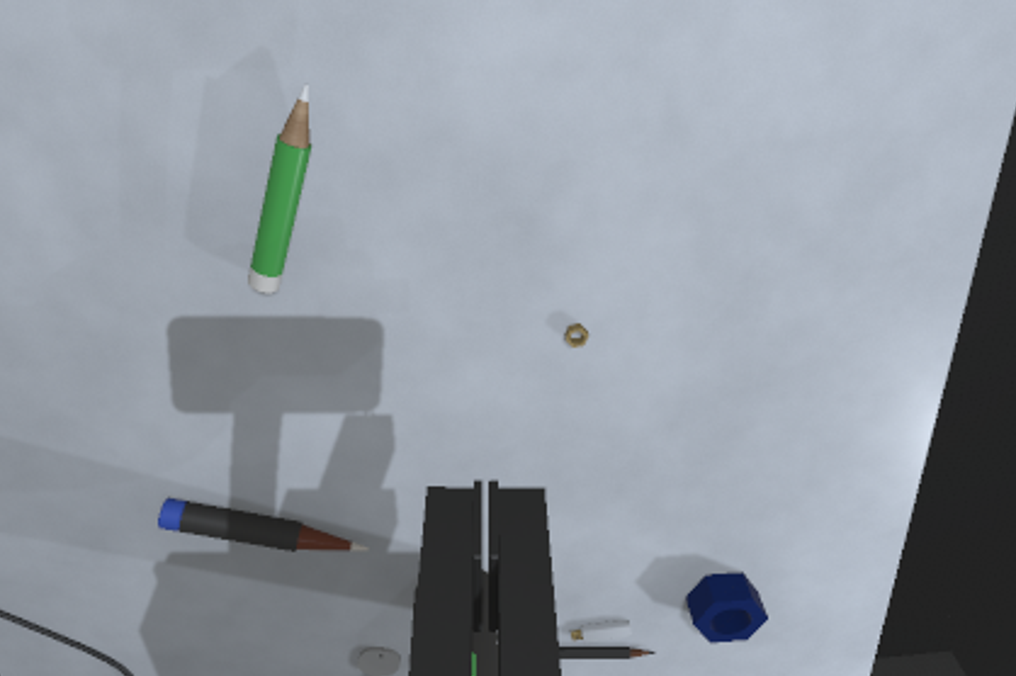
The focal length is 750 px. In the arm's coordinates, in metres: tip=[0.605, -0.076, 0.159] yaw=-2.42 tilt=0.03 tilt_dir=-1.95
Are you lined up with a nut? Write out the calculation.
Nut: at (577, 341)
Where the gripper would land: (474, 119)
Error right in the picture ≈ 0.048 m
Error up in the picture ≈ -0.102 m
Picture right, in the arm's axes = (cos(yaw), sin(yaw)) = (cos(-2.42), sin(-2.42)) = (-0.751, -0.661)
Picture up, in the arm's axes = (-sin(yaw), cos(yaw)) = (0.661, -0.751)
Move = error right × picture right + error up × picture up = 0.048 × (-0.751, -0.661) + (-0.102) × (0.661, -0.751) = (-0.103, 0.045) m
Goal = tip + move = (0.605, -0.076) + (-0.103, 0.045) = (0.502, -0.031) m
Length of the move = √((-0.103)² + 0.045²) = 0.112 m
Lined up (within 0.02 m)? 0.112 ≥ 0.02, so no
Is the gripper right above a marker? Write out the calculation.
Marker: at (280, 198)
Where the gripper would land: (474, 119)
Error right in the picture ≈ -0.078 m
Error up in the picture ≈ -0.026 m
Picture right, in the arm's axes = (cos(yaw), sin(yaw)) = (cos(-2.42), sin(-2.42)) = (-0.751, -0.661)
Picture up, in the arm's axes = (-sin(yaw), cos(yaw)) = (0.661, -0.751)
Move = error right × picture right + error up × picture up = -0.078 × (-0.751, -0.661) + (-0.026) × (0.661, -0.751) = (0.041, 0.071) m
Goal = tip + move = (0.605, -0.076) + (0.041, 0.071) = (0.646, -0.005) m
Length of the move = √(0.041² + 0.071²) = 0.082 m
Lined up (within 0.02 m)? 0.082 ≥ 0.02, so no
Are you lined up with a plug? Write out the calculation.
Plug: at (604, 631)
Where the gripper would land: (474, 119)
Error right in the picture ≈ 0.080 m
Error up in the picture ≈ -0.314 m
Picture right, in the arm's axes = (cos(yaw), sin(yaw)) = (cos(-2.42), sin(-2.42)) = (-0.751, -0.661)
Picture up, in the arm's axes = (-sin(yaw), cos(yaw)) = (0.661, -0.751)
Move = error right × picture right + error up × picture up = 0.080 × (-0.751, -0.661) + (-0.314) × (0.661, -0.751) = (-0.268, 0.183) m
Goal = tip + move = (0.605, -0.076) + (-0.268, 0.183) = (0.337, 0.107) m
Length of the move = √((-0.268)² + 0.183²) = 0.325 m
Lined up (within 0.02 m)? 0.325 ≥ 0.02, so no
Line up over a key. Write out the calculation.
Key: at (377, 665)
Where the gripper would land: (474, 119)
Error right in the picture ≈ -0.064 m
Error up in the picture ≈ -0.351 m
Picture right, in the arm's axes = (cos(yaw), sin(yaw)) = (cos(-2.42), sin(-2.42)) = (-0.751, -0.661)
Picture up, in the arm's axes = (-sin(yaw), cos(yaw)) = (0.661, -0.751)
Move = error right × picture right + error up × picture up = -0.064 × (-0.751, -0.661) + (-0.351) × (0.661, -0.751) = (-0.184, 0.306) m
Goal = tip + move = (0.605, -0.076) + (-0.184, 0.306) = (0.421, 0.230) m
Length of the move = √((-0.184)² + 0.306²) = 0.357 m
Lined up to begin with (within 0.02 m)? 0.357 ≥ 0.02, so no
